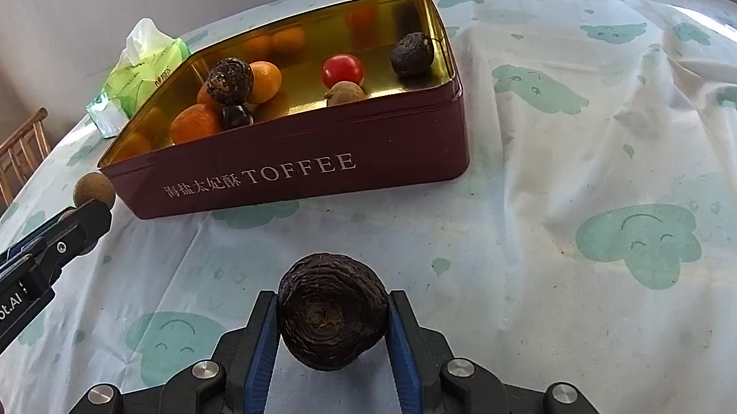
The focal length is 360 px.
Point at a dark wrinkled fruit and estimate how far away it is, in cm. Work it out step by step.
Position in the image: (332, 298)
Edges: (332, 254), (332, 370)
Span in pixels = 370 − 254 = 116 px
Real span ≈ 3.8 cm
Distance = focal length × real span ÷ span in pixels = 360 × 3.8 ÷ 116 = 11.8 cm
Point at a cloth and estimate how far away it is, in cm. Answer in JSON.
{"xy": [613, 246], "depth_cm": 11.3}
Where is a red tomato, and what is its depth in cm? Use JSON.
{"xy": [341, 67], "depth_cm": 23.8}
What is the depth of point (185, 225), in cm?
21.4
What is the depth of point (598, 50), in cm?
20.3
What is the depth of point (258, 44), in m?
0.31
